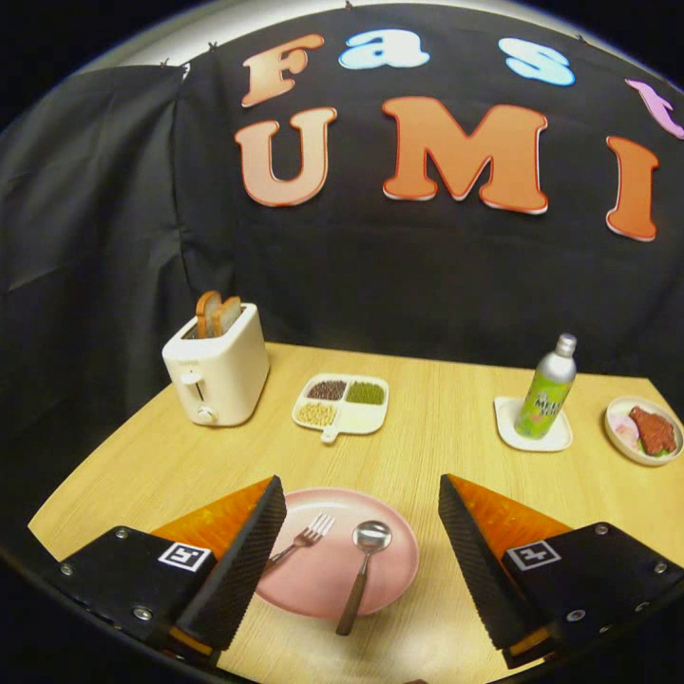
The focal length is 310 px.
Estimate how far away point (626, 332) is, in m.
0.582
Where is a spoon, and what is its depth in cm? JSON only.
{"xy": [360, 570], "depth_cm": 25.7}
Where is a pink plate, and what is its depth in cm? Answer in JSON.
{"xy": [319, 579], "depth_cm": 24.6}
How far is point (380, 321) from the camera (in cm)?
78.2
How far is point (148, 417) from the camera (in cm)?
48.6
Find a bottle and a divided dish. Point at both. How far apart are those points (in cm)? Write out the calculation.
Bottle: at (547, 389), depth ≈ 38.8 cm
Divided dish: at (340, 402), depth ≈ 54.5 cm
Difference across the image ≈ 30.6 cm
Depth difference = 54.5 − 38.8 = 15.7 cm
Straight-line distance = √(difference across the image² + depth difference²) = √(30.6² + 15.7²) = 34.4 cm
